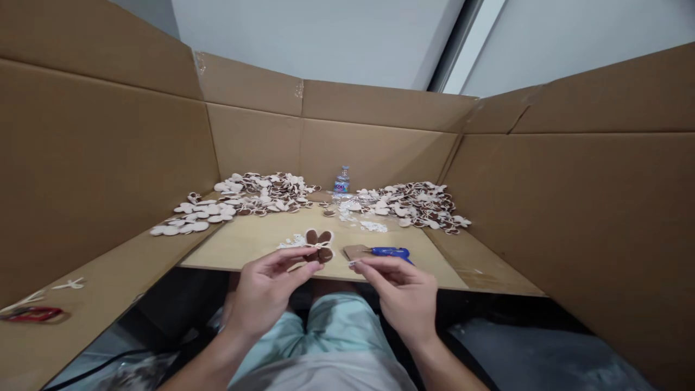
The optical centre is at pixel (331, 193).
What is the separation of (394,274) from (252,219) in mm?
485

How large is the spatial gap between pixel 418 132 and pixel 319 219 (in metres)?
0.695

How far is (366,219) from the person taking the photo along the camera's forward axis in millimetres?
650

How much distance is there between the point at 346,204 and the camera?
0.745 metres

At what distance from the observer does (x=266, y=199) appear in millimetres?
687

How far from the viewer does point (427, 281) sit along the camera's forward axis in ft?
0.640

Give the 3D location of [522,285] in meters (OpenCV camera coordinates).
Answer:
(0.460, 0.293, 0.411)

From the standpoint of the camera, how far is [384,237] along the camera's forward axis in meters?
0.540

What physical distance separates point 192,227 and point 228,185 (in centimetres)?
33.8

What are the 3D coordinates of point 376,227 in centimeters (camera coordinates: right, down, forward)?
(15.6, 15.7, 59.8)

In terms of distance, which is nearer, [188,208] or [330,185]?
[188,208]

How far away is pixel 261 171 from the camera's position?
805 mm

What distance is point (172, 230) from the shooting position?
1.457 ft

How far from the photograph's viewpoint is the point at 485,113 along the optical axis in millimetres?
635

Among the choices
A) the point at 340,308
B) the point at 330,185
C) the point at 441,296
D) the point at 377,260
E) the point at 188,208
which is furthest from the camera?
the point at 330,185

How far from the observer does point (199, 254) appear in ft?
1.315

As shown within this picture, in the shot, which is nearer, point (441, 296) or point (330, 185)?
point (441, 296)

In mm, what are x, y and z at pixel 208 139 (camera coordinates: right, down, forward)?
(-471, -274, 653)

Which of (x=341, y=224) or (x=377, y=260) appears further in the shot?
(x=341, y=224)

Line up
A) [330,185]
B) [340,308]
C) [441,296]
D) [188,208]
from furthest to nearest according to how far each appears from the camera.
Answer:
[330,185] > [441,296] > [188,208] > [340,308]

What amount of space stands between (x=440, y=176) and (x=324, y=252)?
86.2 centimetres

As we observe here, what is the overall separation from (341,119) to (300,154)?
0.282m

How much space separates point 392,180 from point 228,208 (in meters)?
0.784
